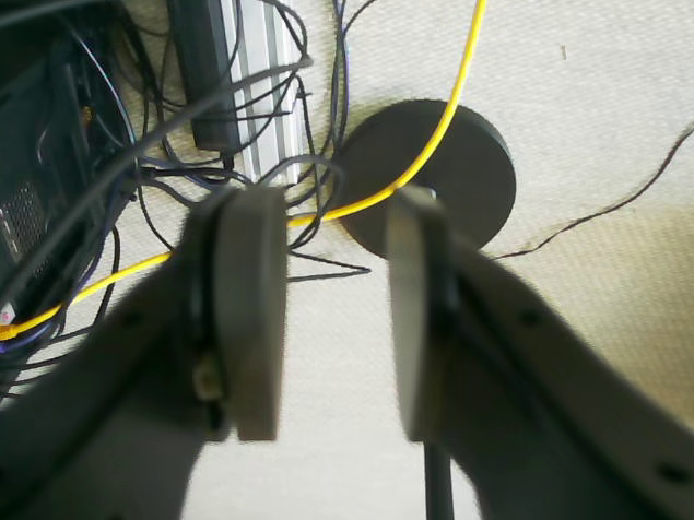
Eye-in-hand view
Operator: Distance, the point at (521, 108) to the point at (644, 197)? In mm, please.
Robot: 194
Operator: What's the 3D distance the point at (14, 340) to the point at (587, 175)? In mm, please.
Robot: 611
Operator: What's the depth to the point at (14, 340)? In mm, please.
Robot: 493
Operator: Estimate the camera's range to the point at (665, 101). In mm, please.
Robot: 631
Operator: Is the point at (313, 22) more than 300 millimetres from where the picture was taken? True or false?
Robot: True.
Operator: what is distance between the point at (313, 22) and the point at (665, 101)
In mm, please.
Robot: 374
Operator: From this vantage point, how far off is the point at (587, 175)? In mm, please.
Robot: 692
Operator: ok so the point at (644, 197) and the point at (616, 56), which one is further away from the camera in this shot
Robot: point at (644, 197)
